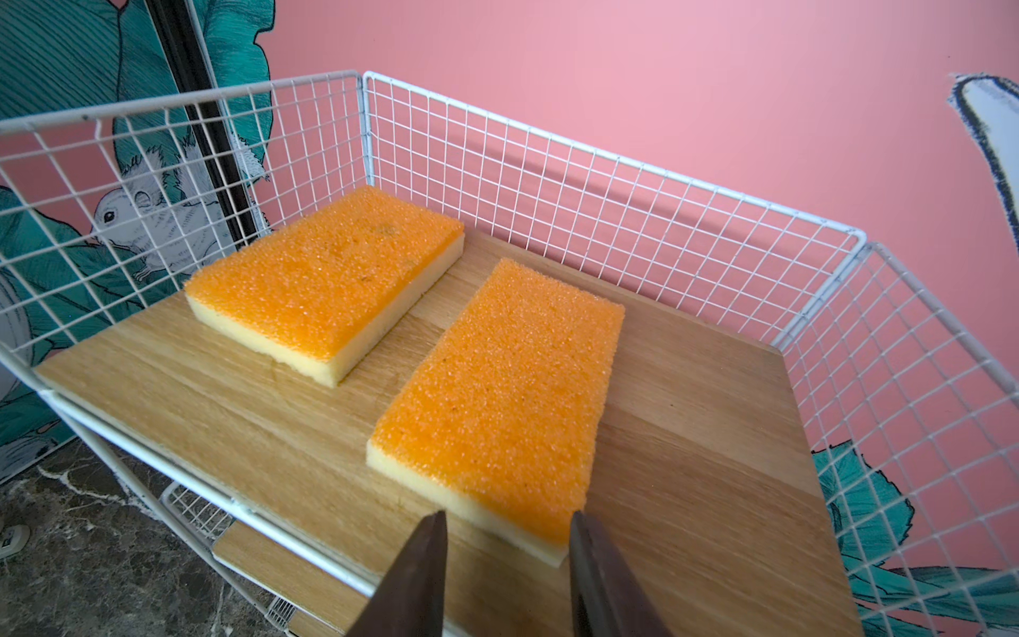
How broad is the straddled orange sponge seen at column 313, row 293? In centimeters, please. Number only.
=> 7.1
